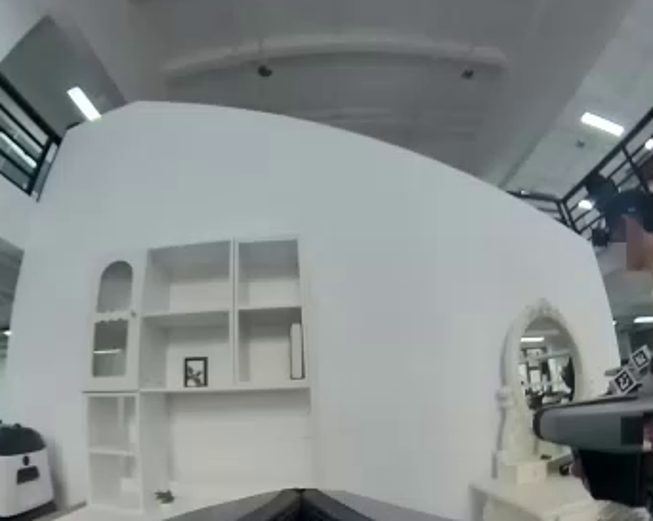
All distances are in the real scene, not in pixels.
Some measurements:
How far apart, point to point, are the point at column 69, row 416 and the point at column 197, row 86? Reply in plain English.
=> ~3.88 m
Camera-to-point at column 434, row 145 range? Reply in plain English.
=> Roughly 3.74 m from the viewpoint.
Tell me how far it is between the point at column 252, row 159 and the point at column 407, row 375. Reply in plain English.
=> Looks like 1.56 m.
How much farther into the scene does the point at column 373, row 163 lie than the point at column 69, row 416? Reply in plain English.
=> Just about 0.79 m.
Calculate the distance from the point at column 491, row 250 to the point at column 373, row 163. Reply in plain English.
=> Somewhere around 0.88 m.
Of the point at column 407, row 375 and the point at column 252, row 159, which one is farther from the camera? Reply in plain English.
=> I think the point at column 252, row 159.
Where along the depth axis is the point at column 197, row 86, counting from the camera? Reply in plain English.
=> Its depth is about 3.43 m.
